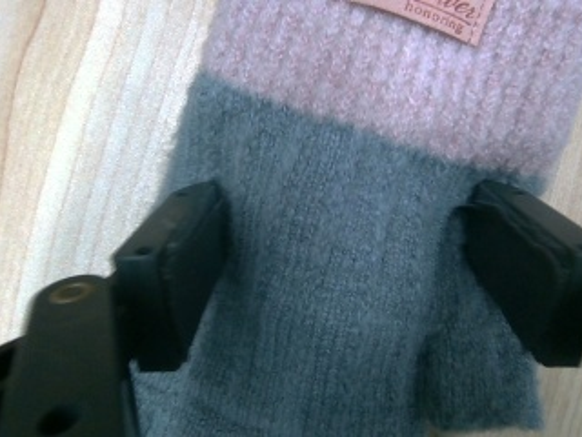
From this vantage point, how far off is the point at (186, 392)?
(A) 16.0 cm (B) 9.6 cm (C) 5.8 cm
B
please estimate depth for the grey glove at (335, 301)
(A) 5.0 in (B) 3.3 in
B
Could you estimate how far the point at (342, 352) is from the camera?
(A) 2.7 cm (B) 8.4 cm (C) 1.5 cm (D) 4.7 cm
B
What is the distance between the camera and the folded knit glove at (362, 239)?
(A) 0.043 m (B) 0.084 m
B
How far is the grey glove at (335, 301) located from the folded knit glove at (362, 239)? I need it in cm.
1.4 cm.
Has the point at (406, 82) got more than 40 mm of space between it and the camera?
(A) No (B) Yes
B
